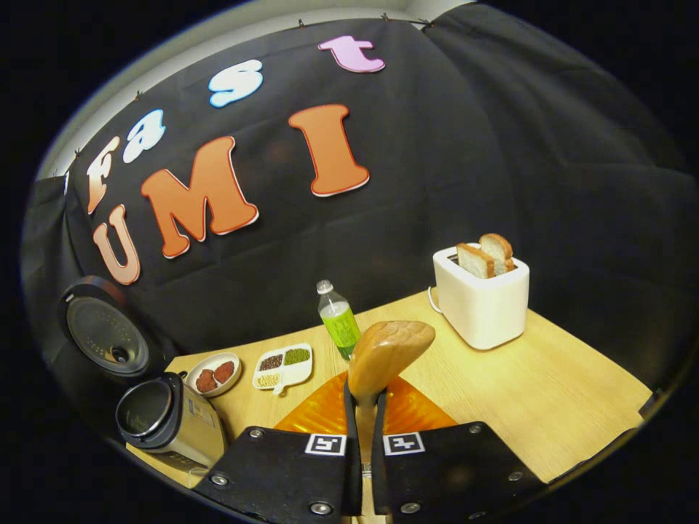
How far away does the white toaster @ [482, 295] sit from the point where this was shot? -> 31.9 cm from the camera.
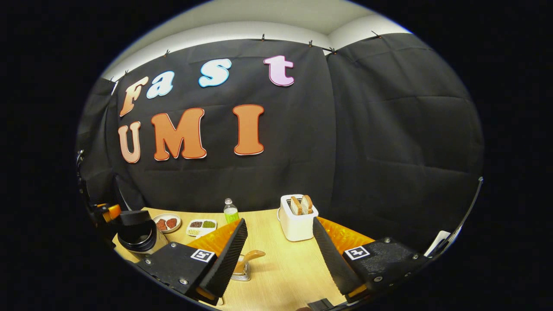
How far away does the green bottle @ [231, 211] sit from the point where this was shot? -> 52.5 cm from the camera.
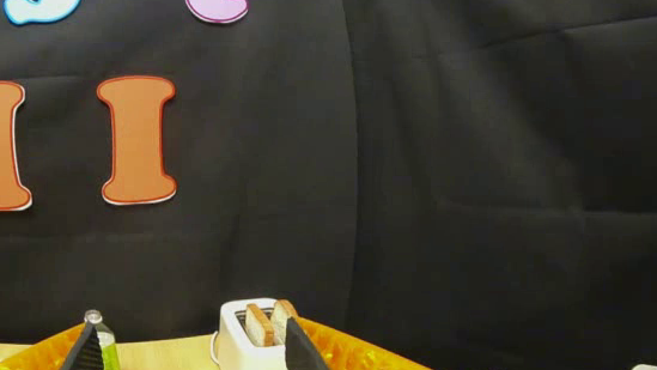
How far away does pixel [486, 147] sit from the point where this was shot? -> 73.7 cm from the camera.
